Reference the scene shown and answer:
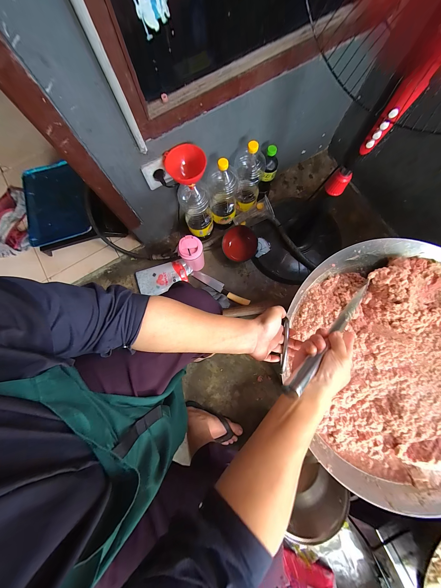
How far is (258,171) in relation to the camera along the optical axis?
0.648 metres

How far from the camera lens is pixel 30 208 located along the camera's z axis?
751 mm

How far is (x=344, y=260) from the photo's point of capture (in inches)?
20.94

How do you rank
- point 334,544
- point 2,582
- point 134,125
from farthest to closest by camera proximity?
point 334,544, point 134,125, point 2,582

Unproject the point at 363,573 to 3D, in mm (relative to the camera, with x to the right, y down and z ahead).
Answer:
(464, 904, 636)

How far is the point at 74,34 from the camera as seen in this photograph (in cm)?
28.8

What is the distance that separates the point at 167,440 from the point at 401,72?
0.742 m

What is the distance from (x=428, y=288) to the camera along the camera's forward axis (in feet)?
1.681

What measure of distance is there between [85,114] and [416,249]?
0.813 meters

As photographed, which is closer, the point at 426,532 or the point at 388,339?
the point at 388,339

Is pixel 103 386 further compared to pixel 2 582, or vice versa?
pixel 103 386

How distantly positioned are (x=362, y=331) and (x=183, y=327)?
1.455ft

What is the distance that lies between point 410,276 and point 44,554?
2.357 ft

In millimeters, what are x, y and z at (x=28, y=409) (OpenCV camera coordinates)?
(-172, 103, 175)

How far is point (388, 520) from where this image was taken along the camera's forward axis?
1.850 feet

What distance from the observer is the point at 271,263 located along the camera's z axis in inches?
32.14

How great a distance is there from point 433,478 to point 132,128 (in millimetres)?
1027

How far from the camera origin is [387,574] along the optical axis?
0.573m

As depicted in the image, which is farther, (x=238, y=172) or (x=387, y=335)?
(x=238, y=172)

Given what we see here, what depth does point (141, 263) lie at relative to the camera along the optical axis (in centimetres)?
85.2

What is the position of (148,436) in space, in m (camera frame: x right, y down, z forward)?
(-0.135, 0.268, 0.368)

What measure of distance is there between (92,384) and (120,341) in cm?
11.2

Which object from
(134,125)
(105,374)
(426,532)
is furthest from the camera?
(426,532)
